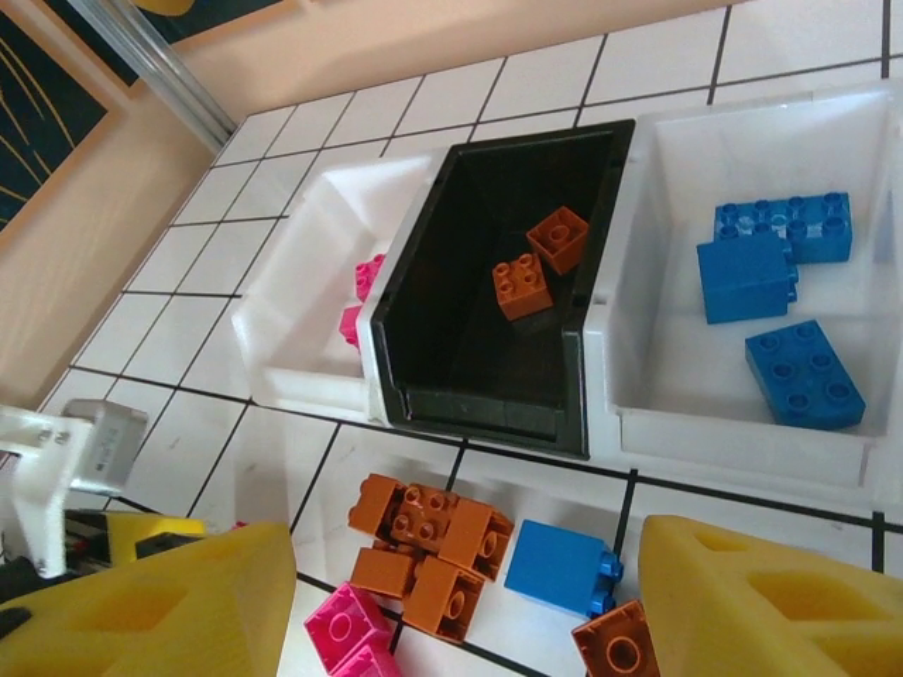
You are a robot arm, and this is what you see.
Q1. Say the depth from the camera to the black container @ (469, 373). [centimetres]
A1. ~35.6 cm

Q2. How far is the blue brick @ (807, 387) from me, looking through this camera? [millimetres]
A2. ~245 mm

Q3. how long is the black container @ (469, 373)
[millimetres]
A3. ~183 mm

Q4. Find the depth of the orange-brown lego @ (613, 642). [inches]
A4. ~8.9 in

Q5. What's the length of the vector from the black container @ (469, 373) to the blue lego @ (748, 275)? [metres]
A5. ~0.167 m

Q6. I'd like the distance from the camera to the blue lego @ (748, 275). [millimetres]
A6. ~273 mm

